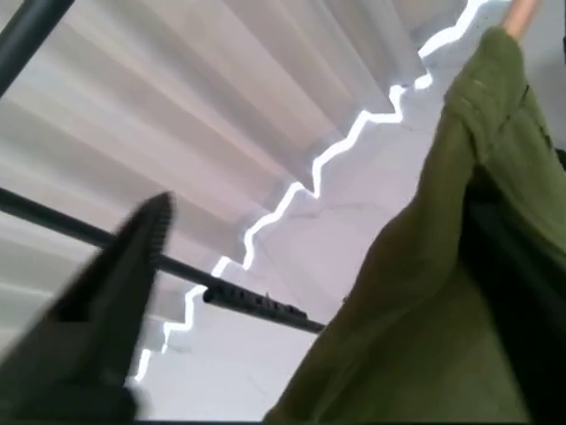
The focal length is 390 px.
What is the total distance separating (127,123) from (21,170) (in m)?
0.298

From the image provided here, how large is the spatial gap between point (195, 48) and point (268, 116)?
0.340 meters

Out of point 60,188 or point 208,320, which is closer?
point 60,188

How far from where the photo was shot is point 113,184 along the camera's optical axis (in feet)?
3.813

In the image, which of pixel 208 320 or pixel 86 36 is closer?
pixel 86 36

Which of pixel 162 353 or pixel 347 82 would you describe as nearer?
pixel 347 82

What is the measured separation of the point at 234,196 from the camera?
143.0cm

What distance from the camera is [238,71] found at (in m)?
1.153

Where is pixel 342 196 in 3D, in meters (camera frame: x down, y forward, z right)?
(-0.060, 1.445, 0.225)

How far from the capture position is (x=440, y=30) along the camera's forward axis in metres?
1.418

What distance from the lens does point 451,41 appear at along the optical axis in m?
1.436

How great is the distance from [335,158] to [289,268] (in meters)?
0.469

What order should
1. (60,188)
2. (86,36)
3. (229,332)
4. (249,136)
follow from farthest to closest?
1. (229,332)
2. (249,136)
3. (60,188)
4. (86,36)

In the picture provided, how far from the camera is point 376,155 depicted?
1433 mm

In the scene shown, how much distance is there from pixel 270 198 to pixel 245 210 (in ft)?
0.355

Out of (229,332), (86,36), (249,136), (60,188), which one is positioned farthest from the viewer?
(229,332)

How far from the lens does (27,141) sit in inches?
38.33

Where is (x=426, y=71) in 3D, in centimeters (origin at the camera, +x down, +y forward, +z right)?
(-52.3, 142.5, 53.2)

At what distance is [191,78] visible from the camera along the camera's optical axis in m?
1.087

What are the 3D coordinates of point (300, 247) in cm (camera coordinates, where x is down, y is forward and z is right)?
(13.2, 146.2, 6.6)

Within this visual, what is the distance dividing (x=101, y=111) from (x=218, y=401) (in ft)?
3.476

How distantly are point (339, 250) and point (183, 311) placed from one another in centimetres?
73.4

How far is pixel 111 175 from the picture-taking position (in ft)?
3.760
